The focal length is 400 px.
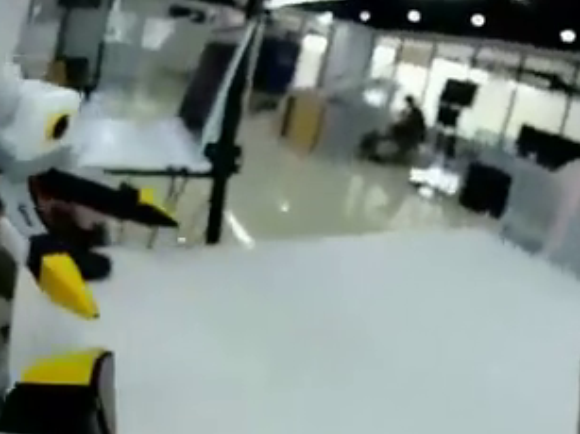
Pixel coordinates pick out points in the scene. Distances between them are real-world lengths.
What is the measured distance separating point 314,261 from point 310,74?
18.080 feet

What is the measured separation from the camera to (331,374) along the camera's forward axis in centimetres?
45.9

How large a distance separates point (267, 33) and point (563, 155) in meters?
4.712

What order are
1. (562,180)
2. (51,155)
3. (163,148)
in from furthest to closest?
(562,180)
(163,148)
(51,155)

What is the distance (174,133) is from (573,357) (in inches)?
34.67

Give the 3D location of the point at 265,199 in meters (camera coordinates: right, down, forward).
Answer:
(-0.229, -0.165, 3.739)

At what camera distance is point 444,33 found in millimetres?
5136

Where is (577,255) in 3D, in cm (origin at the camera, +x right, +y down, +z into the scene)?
(80.2, 12.8, 92.0)

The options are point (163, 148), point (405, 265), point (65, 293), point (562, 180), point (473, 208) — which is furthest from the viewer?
point (473, 208)

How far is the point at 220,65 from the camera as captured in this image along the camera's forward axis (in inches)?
26.41

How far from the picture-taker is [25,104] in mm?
239

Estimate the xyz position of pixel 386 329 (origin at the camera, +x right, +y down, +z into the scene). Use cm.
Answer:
(14.0, 17.0, 57.2)

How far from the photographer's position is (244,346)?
48.3 centimetres

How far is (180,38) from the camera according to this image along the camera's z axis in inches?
222.12

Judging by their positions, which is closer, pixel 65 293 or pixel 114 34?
pixel 65 293

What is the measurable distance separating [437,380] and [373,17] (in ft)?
19.773

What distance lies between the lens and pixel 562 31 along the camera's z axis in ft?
13.362

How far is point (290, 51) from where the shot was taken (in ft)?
18.898

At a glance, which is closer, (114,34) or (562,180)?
(562,180)

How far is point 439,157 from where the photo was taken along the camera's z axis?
5.596 metres

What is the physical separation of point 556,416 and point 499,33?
577.4 cm

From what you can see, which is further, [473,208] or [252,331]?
[473,208]

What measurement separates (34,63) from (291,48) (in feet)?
12.857
